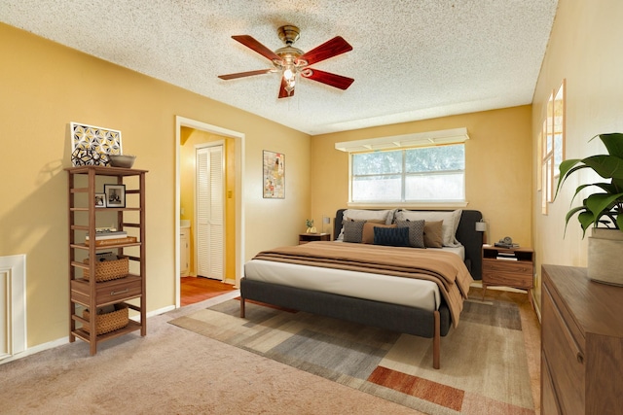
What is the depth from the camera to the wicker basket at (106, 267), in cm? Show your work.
Edges: (83, 269), (129, 268)
Physical size across the line of sight ≈ 39.2 cm
Apparent size = √((129 − 83)² + (269 − 268)²) = 46 px
Focal length ≈ 310 px
Depth = focal length × physical size / apparent size = 310 × 39.2 / 46 = 264.2 cm
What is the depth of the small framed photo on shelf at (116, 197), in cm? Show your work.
Edges: (114, 184), (114, 207)
Physical size across the line of sight ≈ 21.6 cm
Apparent size = 207 − 184 = 23 px
Depth = focal length × physical size / apparent size = 310 × 21.6 / 23 = 291.1 cm
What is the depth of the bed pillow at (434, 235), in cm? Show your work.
Edges: (433, 220), (433, 248)
Physical size across the line of sight ≈ 36.4 cm
Apparent size = 248 − 220 = 28 px
Depth = focal length × physical size / apparent size = 310 × 36.4 / 28 = 403.0 cm
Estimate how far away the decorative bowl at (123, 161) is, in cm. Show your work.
Edges: (107, 157), (135, 159)
Physical size across the line of sight ≈ 24.4 cm
Apparent size = √((135 − 107)² + (159 − 157)²) = 28 px
Depth = focal length × physical size / apparent size = 310 × 24.4 / 28 = 270.1 cm
